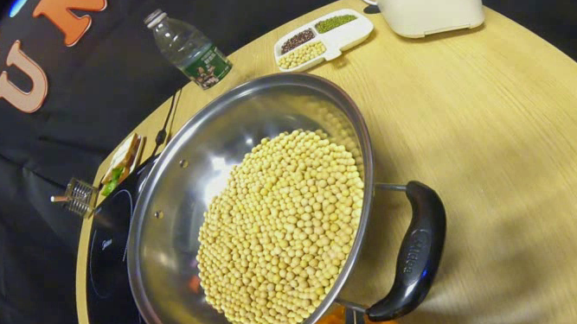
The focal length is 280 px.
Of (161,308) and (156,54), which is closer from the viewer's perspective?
(161,308)

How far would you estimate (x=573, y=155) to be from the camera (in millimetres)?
124

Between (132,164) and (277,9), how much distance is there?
0.512 meters

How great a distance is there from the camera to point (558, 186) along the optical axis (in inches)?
4.87

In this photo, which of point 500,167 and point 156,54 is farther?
point 156,54

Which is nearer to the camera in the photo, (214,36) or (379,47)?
(379,47)

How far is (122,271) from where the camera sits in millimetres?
287

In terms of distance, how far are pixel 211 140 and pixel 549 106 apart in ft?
1.111

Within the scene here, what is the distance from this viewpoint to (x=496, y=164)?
0.531ft

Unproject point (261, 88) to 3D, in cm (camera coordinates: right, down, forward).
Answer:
(-2.8, -8.0, 25.7)

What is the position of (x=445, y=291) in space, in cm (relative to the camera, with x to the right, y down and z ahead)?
(9.7, 9.4, 13.7)

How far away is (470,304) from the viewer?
0.122 m

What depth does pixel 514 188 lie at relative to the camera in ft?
0.475

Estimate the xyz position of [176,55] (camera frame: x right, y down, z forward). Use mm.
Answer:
(-160, -165, 332)

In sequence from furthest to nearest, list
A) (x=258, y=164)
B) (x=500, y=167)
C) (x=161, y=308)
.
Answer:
1. (x=258, y=164)
2. (x=161, y=308)
3. (x=500, y=167)

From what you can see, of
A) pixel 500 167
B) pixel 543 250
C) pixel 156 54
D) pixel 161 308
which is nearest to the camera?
pixel 543 250

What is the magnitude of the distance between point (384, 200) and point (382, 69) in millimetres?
184

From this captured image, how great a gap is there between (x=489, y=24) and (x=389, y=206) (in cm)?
30.8

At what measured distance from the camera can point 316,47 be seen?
0.365 meters

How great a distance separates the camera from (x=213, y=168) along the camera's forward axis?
30.5 centimetres

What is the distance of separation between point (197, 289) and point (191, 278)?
1.6cm

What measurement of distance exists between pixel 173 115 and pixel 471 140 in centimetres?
57.2

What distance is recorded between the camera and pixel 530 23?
0.434 meters
